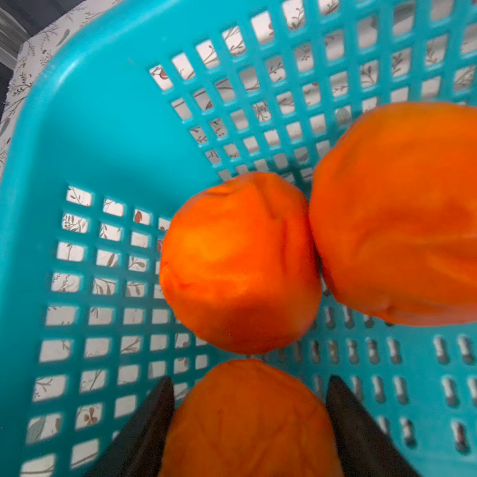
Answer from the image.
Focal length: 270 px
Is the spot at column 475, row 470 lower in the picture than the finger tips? yes
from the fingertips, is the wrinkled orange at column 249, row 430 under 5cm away yes
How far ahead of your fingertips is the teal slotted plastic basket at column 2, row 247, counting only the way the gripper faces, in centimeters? 0.9cm
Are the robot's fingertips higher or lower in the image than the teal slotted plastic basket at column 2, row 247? lower
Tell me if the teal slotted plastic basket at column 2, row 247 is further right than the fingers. no
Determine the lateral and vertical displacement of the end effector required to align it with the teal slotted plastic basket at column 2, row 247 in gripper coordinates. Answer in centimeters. 7.5cm left, 4.9cm up
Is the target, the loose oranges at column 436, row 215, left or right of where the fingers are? right
